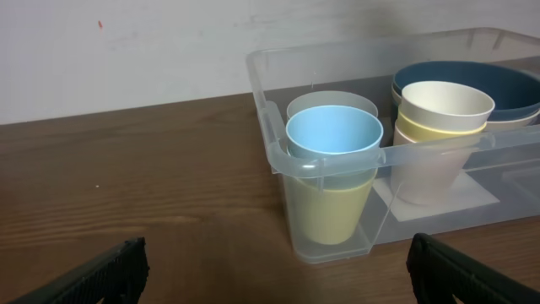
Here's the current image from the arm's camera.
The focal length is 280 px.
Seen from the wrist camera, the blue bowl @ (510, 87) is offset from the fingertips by 31 cm to the right.
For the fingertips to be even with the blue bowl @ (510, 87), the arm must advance 29 cm.
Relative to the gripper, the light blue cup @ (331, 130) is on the right.
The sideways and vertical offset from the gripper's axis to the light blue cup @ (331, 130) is 6 cm to the right and 2 cm down.
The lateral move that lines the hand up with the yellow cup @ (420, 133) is 14 cm to the right.
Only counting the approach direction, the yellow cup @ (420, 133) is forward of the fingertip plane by 17 cm.
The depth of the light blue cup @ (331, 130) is 26 cm.
